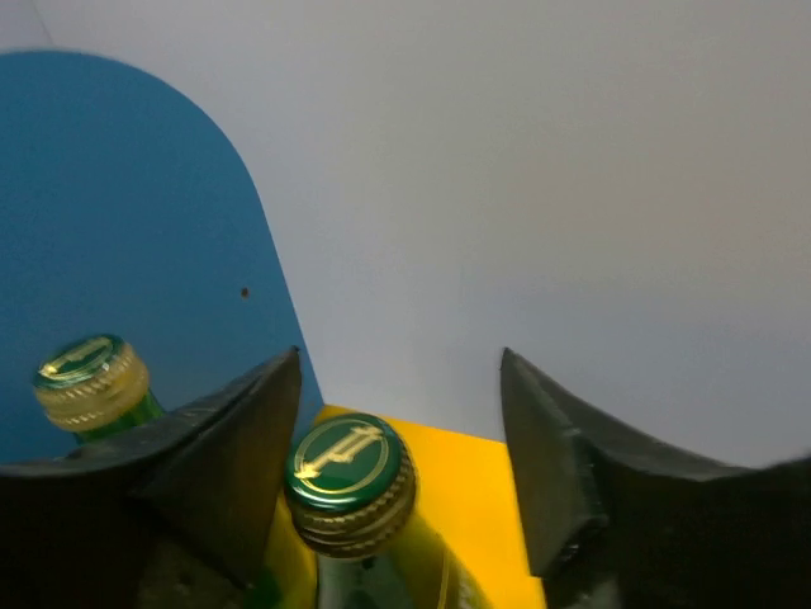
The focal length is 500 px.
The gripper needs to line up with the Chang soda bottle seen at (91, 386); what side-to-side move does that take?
It comes to 8.7 centimeters to the left.
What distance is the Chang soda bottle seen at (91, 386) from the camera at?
The depth is 14.0 centimeters.
